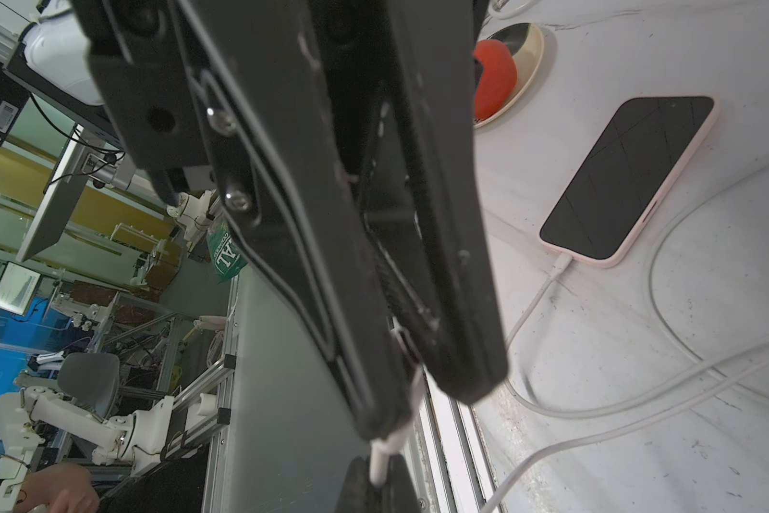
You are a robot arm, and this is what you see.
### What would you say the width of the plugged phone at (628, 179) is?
8 cm

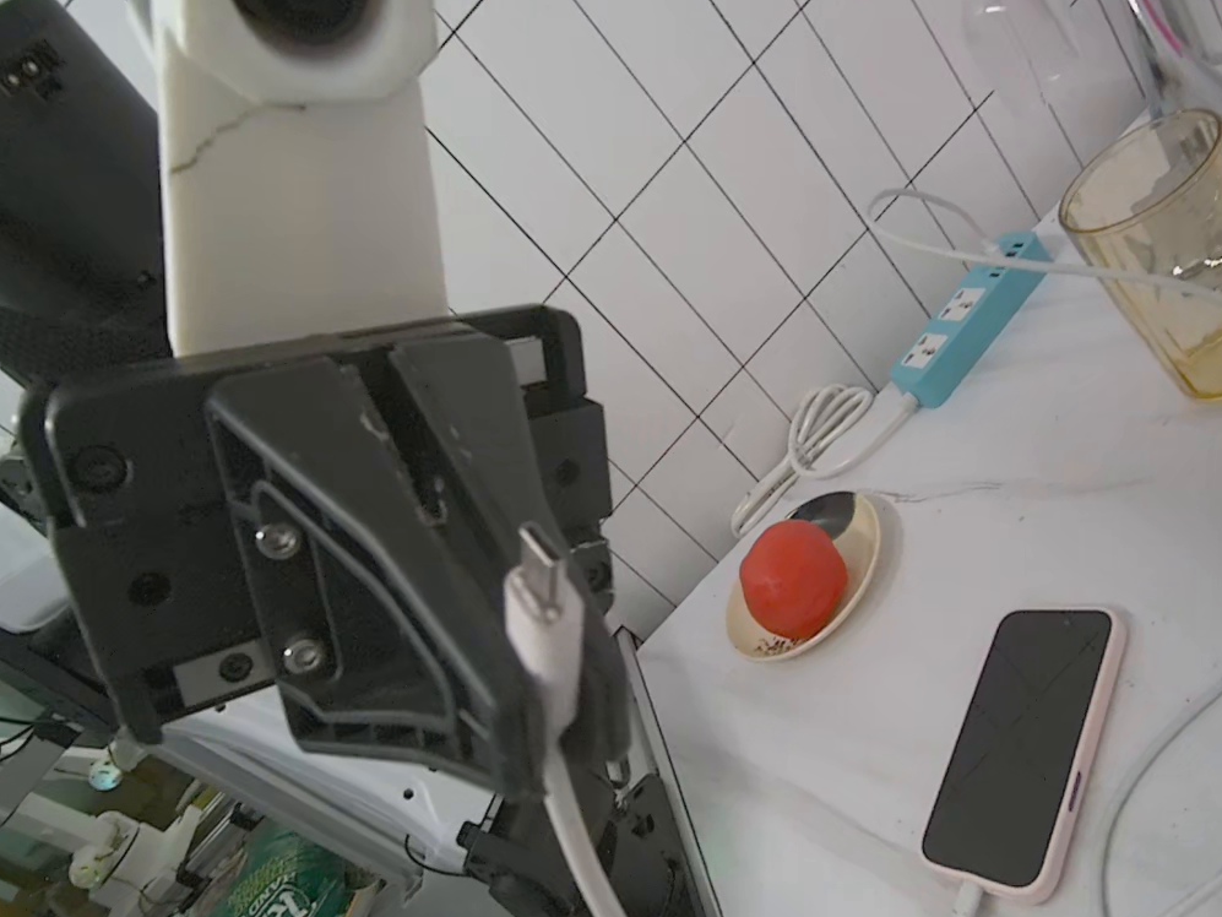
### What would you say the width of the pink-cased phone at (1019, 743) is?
7 cm

